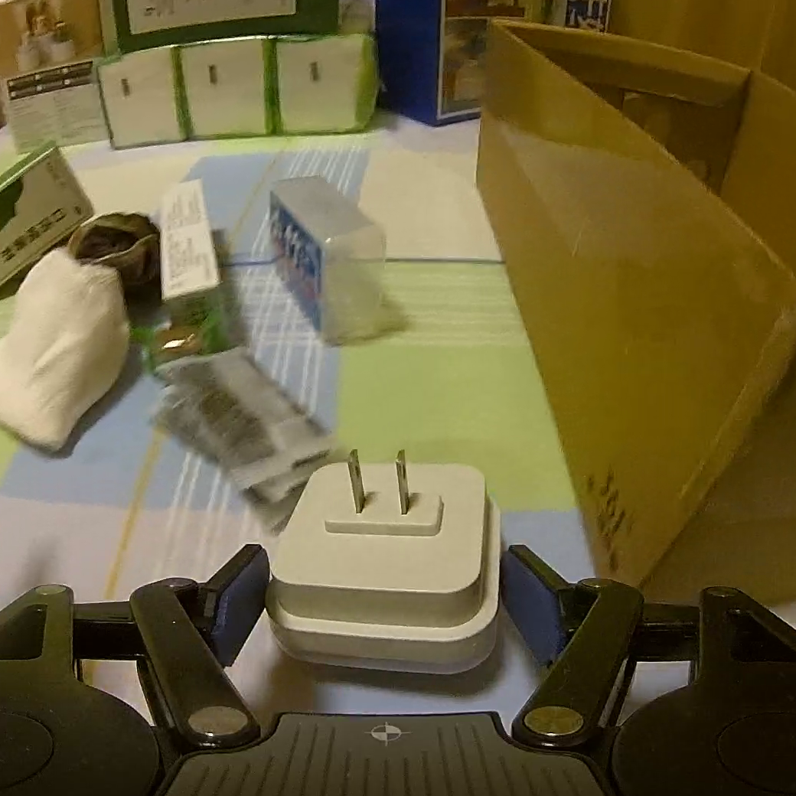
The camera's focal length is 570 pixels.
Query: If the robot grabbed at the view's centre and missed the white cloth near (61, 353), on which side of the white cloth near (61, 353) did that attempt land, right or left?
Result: Right
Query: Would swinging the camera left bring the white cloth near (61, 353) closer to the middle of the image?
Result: Yes
